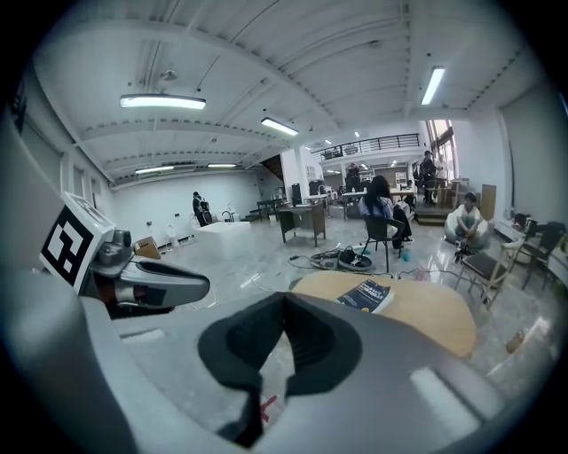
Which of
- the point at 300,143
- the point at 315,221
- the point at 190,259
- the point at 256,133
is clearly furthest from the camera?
the point at 300,143

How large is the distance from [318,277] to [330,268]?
0.815 metres

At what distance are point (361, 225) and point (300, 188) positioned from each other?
8.271 feet

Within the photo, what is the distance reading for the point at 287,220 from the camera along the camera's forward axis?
2842 millimetres

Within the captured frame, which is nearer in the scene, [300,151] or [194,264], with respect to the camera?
[194,264]

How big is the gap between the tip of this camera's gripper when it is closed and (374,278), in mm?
861

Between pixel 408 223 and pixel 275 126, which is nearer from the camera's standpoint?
pixel 408 223

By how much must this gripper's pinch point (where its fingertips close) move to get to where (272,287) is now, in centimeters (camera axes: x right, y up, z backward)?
(-13.7, -66.6, -140.2)

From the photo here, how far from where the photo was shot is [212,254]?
8.553ft

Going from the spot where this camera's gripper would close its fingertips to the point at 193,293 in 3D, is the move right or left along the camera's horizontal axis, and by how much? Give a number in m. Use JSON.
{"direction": "left", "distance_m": 0.104}

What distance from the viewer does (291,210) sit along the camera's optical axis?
2.490 meters

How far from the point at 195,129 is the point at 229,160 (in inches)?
97.59

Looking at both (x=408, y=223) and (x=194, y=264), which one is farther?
(x=194, y=264)

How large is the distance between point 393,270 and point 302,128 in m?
4.117

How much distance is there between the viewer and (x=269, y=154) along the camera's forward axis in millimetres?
4996

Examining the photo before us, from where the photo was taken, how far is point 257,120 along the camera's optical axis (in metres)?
2.682

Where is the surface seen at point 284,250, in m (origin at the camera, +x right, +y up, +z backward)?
(-0.011, -0.437, -2.489)

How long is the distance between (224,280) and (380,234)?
2.145 m

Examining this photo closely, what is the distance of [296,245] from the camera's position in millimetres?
2653

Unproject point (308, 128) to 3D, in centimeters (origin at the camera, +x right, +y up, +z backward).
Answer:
(69.4, 295.2, -342.4)

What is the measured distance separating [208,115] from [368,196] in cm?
323.2

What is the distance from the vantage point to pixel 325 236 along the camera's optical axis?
2696mm

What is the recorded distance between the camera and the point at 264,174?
6.108 metres

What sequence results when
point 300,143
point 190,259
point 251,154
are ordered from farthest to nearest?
1. point 251,154
2. point 300,143
3. point 190,259

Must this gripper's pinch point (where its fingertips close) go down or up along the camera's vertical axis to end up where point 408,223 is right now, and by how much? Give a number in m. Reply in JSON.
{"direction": "up", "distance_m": 0.099}

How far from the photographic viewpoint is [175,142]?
2.519 meters

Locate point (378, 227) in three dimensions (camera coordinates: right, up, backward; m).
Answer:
(1.068, -0.002, -1.353)
